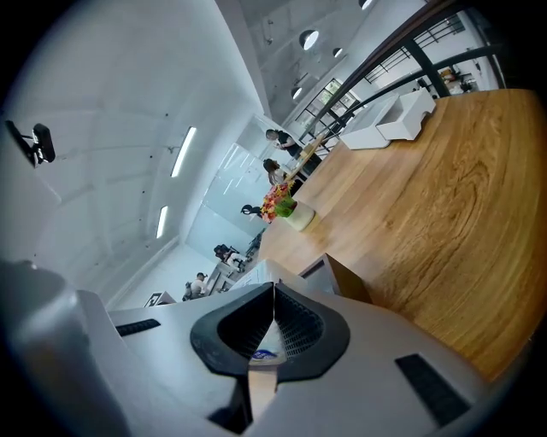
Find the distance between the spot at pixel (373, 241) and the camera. I'd say 20 centimetres.
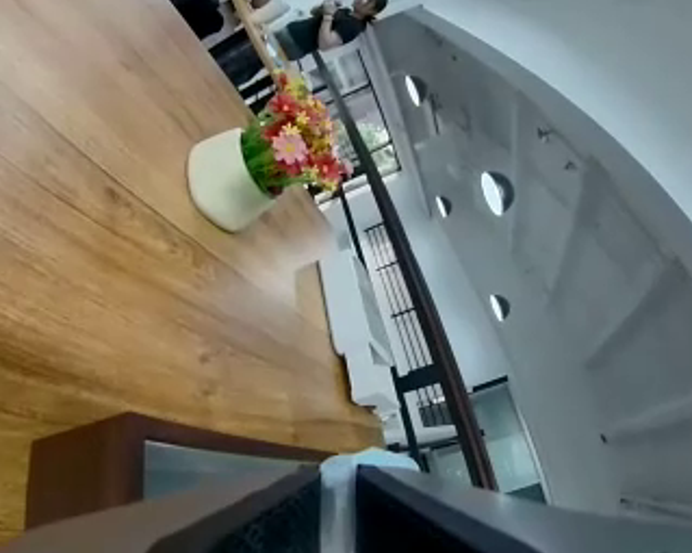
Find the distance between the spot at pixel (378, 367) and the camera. I'd say 71 centimetres.
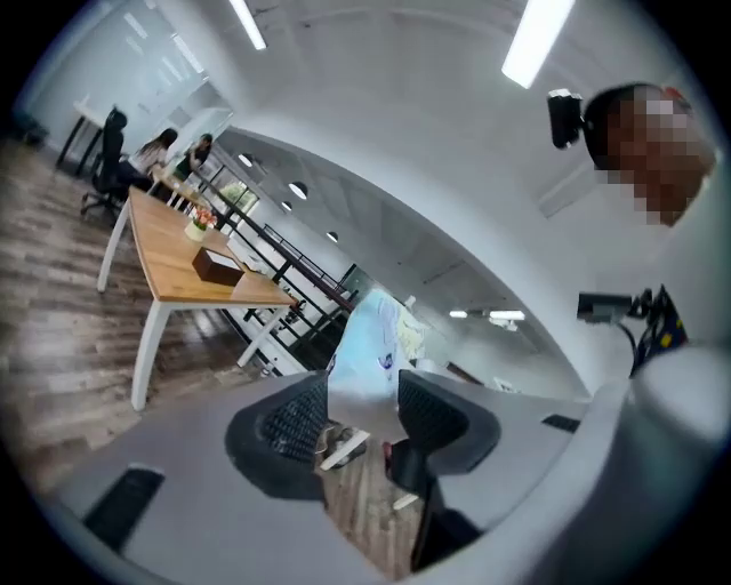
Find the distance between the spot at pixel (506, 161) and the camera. I'd say 137 centimetres.
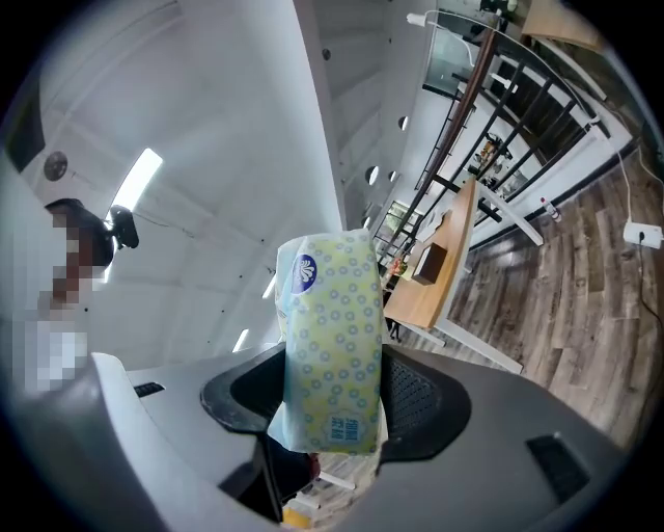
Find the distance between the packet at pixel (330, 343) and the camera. I'd say 8 centimetres.
